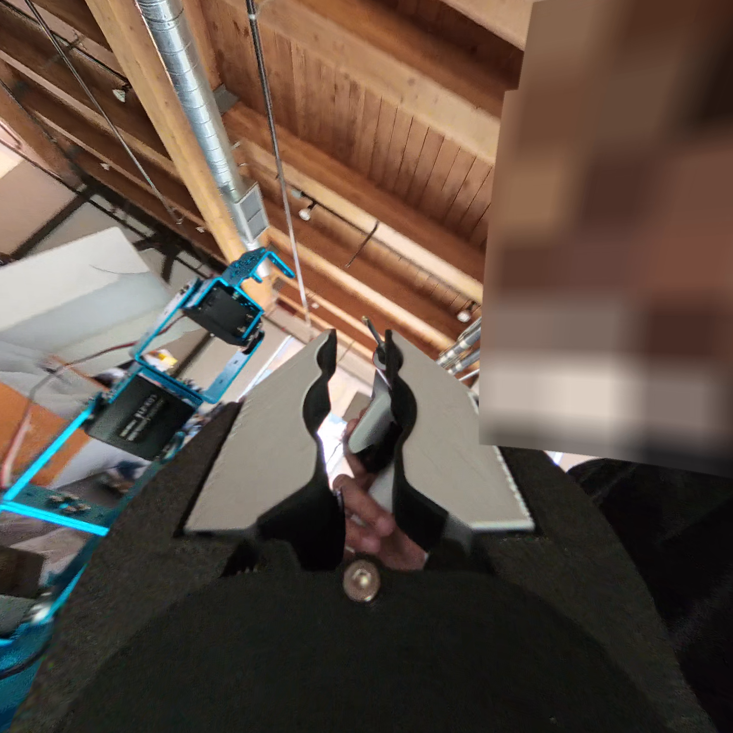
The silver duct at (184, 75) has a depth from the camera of 2.25 m.
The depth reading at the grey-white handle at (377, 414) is 0.25 m.
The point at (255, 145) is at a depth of 2.99 m.
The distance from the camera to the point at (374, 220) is 2.96 m.
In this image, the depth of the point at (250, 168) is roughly 3.84 m.
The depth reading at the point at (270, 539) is 0.06 m.
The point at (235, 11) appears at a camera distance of 2.35 m.
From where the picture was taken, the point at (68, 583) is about 0.20 m away.
